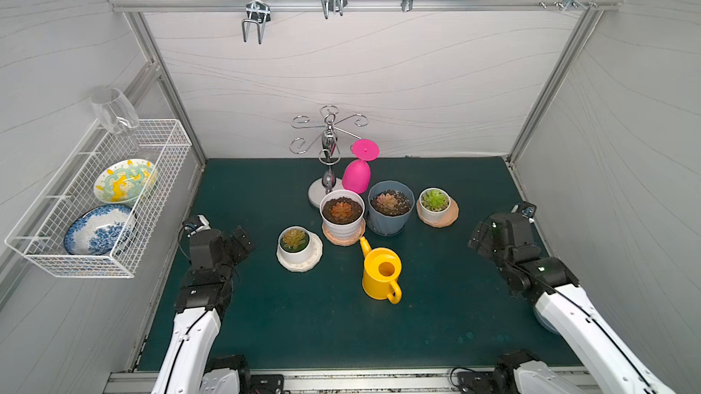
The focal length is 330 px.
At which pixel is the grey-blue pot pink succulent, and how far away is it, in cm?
(389, 203), 98.0 cm
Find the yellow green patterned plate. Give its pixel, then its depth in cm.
(127, 180), 72.4 cm
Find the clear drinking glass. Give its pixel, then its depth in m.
(113, 112), 0.716 m
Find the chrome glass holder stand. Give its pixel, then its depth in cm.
(330, 154), 95.2 cm
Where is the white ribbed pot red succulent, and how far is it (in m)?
(342, 210), 0.958 m
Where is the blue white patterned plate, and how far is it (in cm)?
(98, 230), 63.9 cm
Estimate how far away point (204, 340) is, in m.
0.512
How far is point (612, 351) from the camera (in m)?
0.446
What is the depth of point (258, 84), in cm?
103.8
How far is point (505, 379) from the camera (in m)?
0.661
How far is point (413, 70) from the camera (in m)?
1.000
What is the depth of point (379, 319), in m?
0.866
